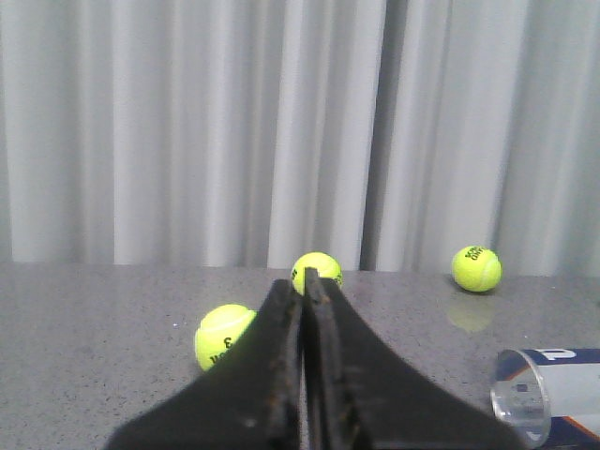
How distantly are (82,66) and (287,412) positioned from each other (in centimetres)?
70.1

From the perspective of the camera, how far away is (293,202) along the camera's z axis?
27.96 inches

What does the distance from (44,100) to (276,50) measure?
33.1cm

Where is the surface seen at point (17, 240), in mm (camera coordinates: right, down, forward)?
(-413, 53, 675)

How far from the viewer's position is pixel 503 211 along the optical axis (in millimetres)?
760

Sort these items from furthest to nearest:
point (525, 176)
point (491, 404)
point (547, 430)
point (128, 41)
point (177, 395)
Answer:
point (525, 176), point (128, 41), point (491, 404), point (547, 430), point (177, 395)

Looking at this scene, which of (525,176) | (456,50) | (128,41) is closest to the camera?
(128,41)

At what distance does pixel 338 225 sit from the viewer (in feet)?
2.39

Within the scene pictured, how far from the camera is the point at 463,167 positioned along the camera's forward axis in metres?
0.73

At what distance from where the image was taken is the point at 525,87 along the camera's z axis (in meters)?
0.70

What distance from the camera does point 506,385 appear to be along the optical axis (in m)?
0.42

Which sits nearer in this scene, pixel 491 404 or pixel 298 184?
pixel 491 404

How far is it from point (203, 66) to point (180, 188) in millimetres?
187

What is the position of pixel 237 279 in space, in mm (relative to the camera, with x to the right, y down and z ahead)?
(-92, 111, 671)

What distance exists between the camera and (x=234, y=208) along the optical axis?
0.71 metres

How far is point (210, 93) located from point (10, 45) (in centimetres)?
26.2

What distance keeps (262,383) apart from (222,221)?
642 mm

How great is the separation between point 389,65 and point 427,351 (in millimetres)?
409

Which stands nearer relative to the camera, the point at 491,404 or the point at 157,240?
the point at 491,404

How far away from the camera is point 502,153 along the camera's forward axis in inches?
27.91

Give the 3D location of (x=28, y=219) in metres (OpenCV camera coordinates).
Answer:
(-0.394, 0.023, 0.671)

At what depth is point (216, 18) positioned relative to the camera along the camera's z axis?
2.074 feet

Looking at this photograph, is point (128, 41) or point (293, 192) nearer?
point (128, 41)
